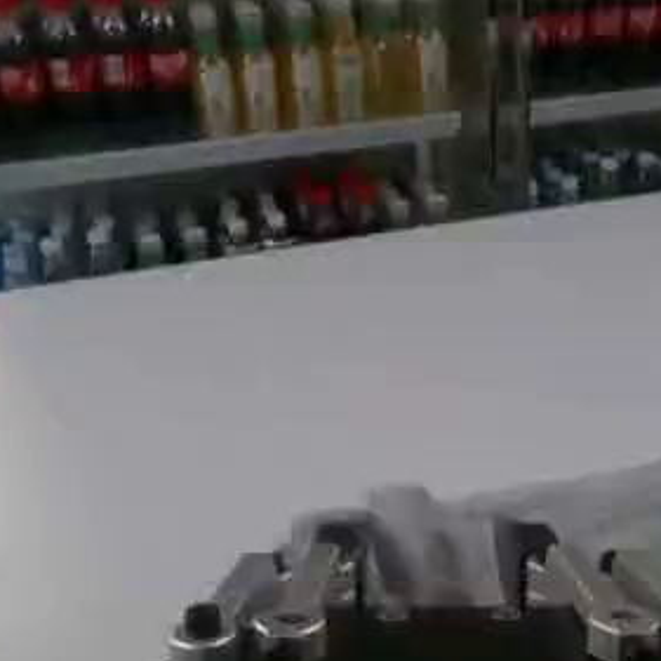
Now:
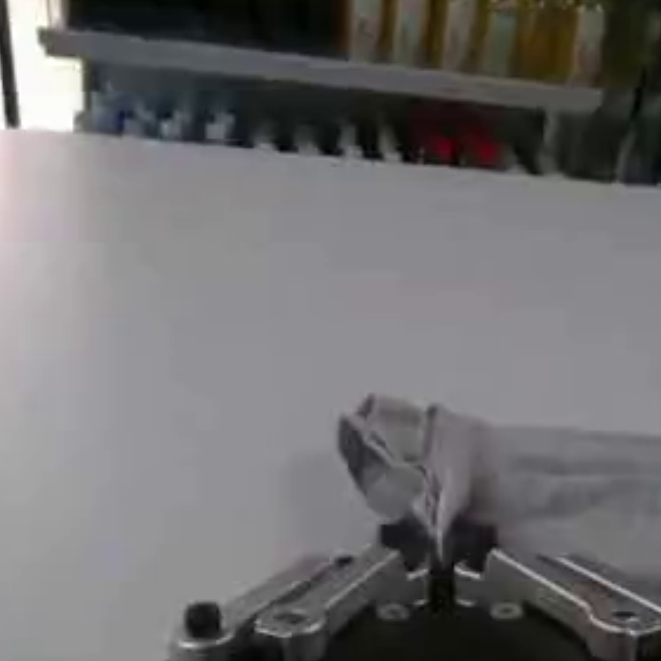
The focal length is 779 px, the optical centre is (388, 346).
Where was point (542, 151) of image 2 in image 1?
[418, 178]
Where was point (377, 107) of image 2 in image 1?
[251, 172]
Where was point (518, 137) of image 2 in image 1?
[394, 169]
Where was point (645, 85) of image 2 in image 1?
[497, 98]
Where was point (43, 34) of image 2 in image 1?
out of view
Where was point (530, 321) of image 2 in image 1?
[412, 387]
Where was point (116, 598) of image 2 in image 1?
out of view
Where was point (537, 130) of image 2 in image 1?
[409, 159]
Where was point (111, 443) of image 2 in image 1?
[27, 630]
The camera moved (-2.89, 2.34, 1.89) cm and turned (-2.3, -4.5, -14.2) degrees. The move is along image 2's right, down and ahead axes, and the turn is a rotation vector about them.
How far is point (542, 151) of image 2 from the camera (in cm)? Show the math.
In image 1: (418, 178)
Lens distortion: small
Without the rotation = (418, 178) rotated by (2.3, 4.5, 14.2) degrees = (525, 164)
Disparity in x = 525 - 542 = -17 px
Pixels from centre = 525 - 388 = 137 px
Depth = (focal length * move right - pixels from centre * move ahead) / disparity = (779 * (-2.89) - 137 * 1.89) / (-17) = (-2251.31 - 258.93) / (-17) = -2510.24 / (-17) = 147.7 cm
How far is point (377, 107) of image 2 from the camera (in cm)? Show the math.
In image 1: (251, 172)
Lens distortion: small
Without the rotation = (251, 172) rotated by (2.3, 4.5, 14.2) degrees = (362, 120)
Disparity in x = 362 - 377 = -15 px
Pixels from centre = 362 - 388 = -26 px
Depth = (focal length * move right - pixels from centre * move ahead) / disparity = (779 * (-2.89) - (-26) * 1.89) / (-15) = (-2251.31 - (-49.14)) / (-15) = -2202.17 / (-15) = 146.8 cm
